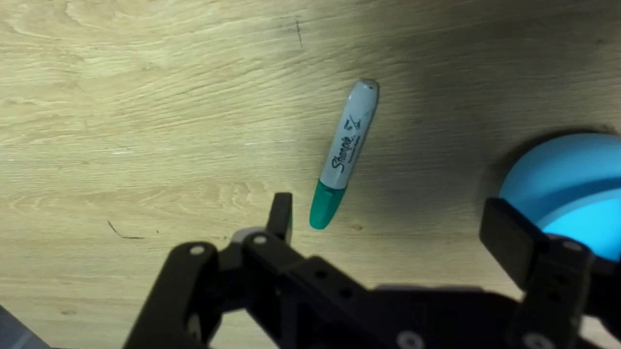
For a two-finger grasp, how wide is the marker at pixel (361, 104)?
2.0 cm

